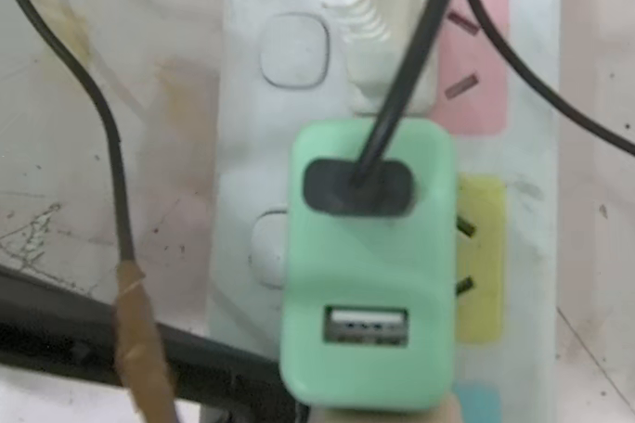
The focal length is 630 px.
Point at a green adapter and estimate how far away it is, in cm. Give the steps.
Position in the image: (369, 266)
Edge pixels: (286, 263), (455, 266)
Size in the image = sqrt((455 - 286)^2 + (266 - 263)^2) = 169 px
Actual size: about 2.4 cm
Depth = focal length * actual size / size in the image = 630 * 2.4 / 169 = 8.9 cm
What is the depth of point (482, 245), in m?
0.135
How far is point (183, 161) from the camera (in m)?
0.173
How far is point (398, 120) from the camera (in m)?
0.085
